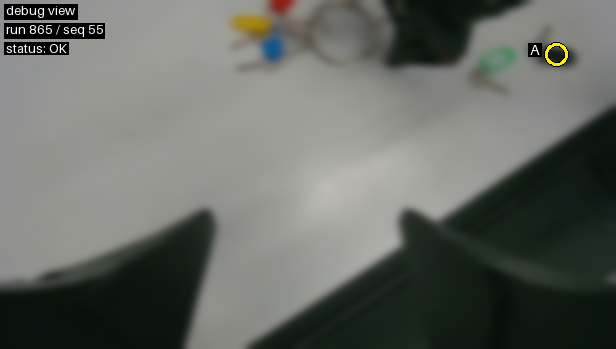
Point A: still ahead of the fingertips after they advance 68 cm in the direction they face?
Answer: No.
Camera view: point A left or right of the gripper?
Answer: Right.
